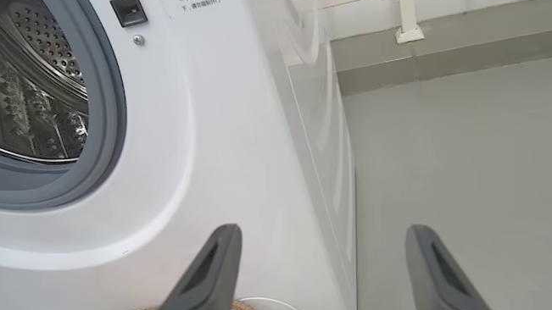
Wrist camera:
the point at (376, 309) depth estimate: 55 centimetres
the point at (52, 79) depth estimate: 73 centimetres
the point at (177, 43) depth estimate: 32 centimetres
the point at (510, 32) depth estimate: 96 centimetres
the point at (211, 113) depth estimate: 34 centimetres
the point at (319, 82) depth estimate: 52 centimetres
